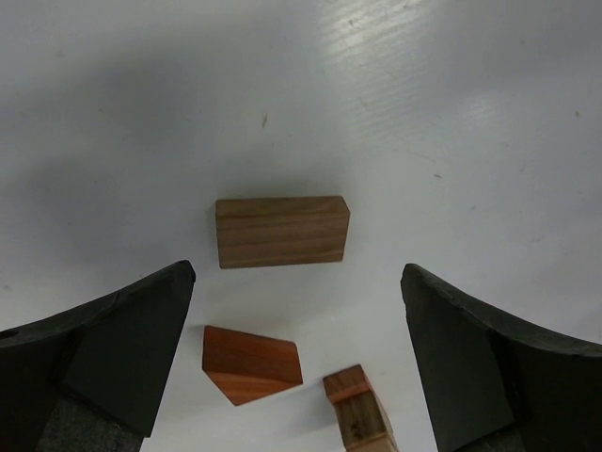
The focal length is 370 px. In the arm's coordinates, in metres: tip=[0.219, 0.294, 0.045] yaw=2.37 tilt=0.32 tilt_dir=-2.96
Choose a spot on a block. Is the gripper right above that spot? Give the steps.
Block: at (270, 231)
Where the gripper would land: (288, 236)
Error right in the image ≈ -0.008 m
Error up in the image ≈ 0.004 m
Image right, in the arm's axes = (cos(yaw), sin(yaw)) = (cos(2.37), sin(2.37)) = (-0.717, 0.697)
Image up, in the arm's axes = (-sin(yaw), cos(yaw)) = (-0.697, -0.717)
Move = error right × image right + error up × image up = -0.008 × (-0.717, 0.697) + 0.004 × (-0.697, -0.717) = (0.003, -0.008) m
Target = tip + move = (0.219, 0.294) + (0.003, -0.008) = (0.222, 0.286) m
Distance to move = √(0.003² + (-0.008)²) = 0.009 m
Lined up (within 0.02 m)? 0.009 < 0.02, so yes
